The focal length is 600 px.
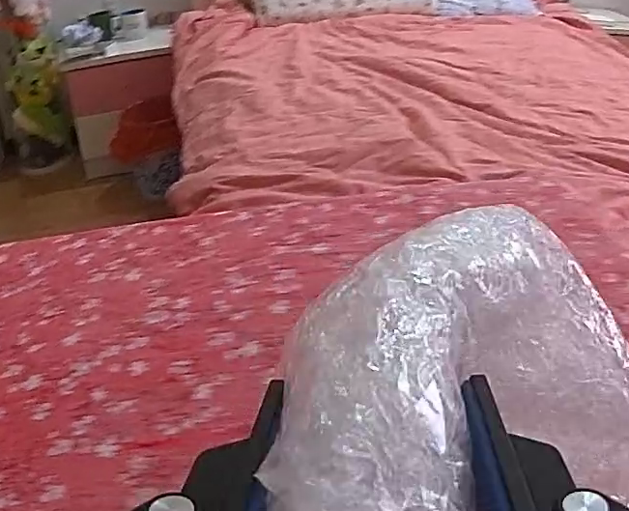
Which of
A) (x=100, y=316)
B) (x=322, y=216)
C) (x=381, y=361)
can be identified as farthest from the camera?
(x=322, y=216)

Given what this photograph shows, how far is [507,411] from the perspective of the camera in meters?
0.124

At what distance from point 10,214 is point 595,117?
1917 millimetres

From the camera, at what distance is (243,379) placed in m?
0.328

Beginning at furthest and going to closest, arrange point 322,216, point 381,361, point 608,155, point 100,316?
point 608,155
point 322,216
point 100,316
point 381,361

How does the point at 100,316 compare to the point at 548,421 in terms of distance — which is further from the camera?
the point at 100,316

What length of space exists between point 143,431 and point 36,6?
2.115 m

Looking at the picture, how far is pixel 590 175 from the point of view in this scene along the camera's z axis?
1.054 meters

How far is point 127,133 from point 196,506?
199.4 cm

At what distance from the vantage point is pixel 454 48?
1.734 metres

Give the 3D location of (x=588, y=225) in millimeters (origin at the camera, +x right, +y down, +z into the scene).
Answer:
(220, -24, 445)

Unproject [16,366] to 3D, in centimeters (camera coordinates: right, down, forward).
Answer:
(-18.6, 6.8, 33.4)

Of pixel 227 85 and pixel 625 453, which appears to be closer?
pixel 625 453

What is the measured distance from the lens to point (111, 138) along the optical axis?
2041 mm

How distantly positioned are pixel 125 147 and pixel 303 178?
3.636 feet

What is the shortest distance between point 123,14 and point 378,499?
2.275m

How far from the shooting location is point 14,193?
82.40 inches

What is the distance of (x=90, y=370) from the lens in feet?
1.095

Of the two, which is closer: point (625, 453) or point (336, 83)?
point (625, 453)

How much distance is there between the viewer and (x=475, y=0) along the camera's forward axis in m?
2.062

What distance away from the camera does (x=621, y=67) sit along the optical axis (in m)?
1.634

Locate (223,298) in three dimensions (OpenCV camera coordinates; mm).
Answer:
(-59, 28, 384)

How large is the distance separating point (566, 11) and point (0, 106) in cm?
234.1
